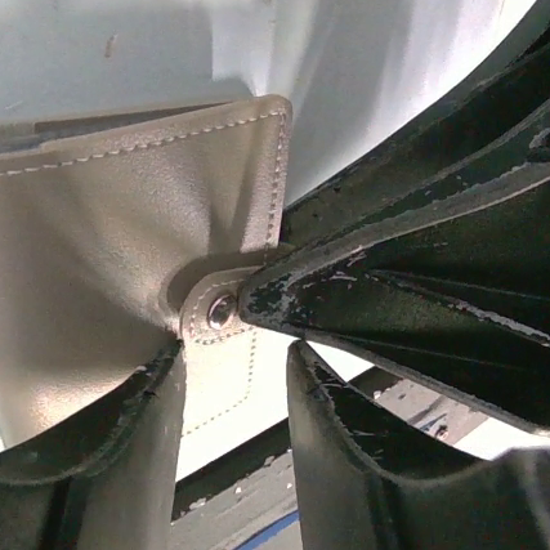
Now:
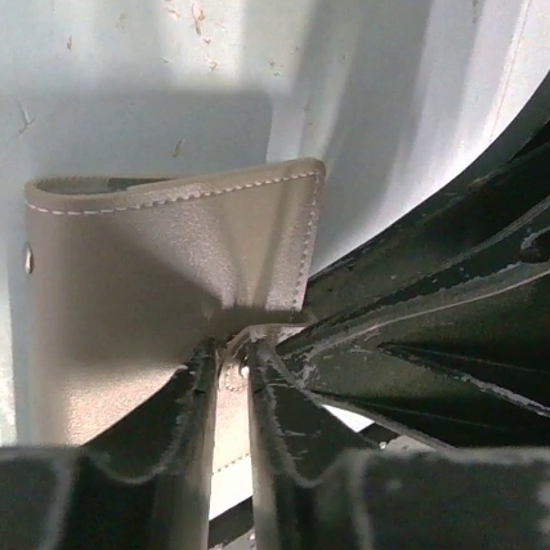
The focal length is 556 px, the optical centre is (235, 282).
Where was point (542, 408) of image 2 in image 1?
[548, 339]
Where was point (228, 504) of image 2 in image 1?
[214, 456]
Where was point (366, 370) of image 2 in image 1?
[348, 308]
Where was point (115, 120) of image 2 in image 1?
[34, 20]
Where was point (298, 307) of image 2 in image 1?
[273, 244]
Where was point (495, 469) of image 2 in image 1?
on the gripper
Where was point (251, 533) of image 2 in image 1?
[246, 485]
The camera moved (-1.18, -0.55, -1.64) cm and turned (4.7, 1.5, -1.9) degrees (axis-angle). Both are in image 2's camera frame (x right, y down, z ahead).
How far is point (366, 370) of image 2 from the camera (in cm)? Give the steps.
In image 1: (348, 308)
Lens distortion: small
Without the rotation = (348, 308) rotated by (-4.7, -1.5, 1.9) degrees = (332, 357)
Parallax in x = 332 - 366 = -34 px
Pixels from centre = 332 - 235 = 97 px
Depth = (focal length × move right - pixels from centre × move ahead) / parallax = (556 × (-1.18) - 97 × (-1.64)) / (-34) = (-656.08 - (-159.08)) / (-34) = -497 / (-34) = 14.6 cm
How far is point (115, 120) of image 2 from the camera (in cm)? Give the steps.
In image 1: (34, 20)
Lens distortion: small
Without the rotation = (34, 20) rotated by (-4.7, -1.5, 1.9) degrees = (33, 65)
Parallax in x = 33 - 115 = -82 px
Pixels from centre = 33 - 235 = -202 px
Depth = (focal length × move right - pixels from centre × move ahead) / parallax = (556 × (-1.18) - (-202) × (-1.64)) / (-82) = (-656.08 - 331.28) / (-82) = -987.36 / (-82) = 12.0 cm
